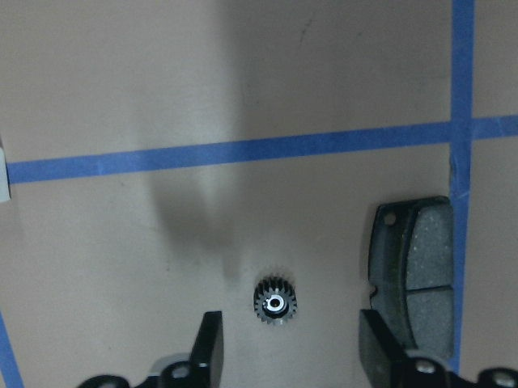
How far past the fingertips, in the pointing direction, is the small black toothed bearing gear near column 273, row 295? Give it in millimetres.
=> 35
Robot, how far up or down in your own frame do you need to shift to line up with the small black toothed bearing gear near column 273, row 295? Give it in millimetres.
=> up by 2
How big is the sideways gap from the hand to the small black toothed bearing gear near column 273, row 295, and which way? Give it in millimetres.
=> left by 6
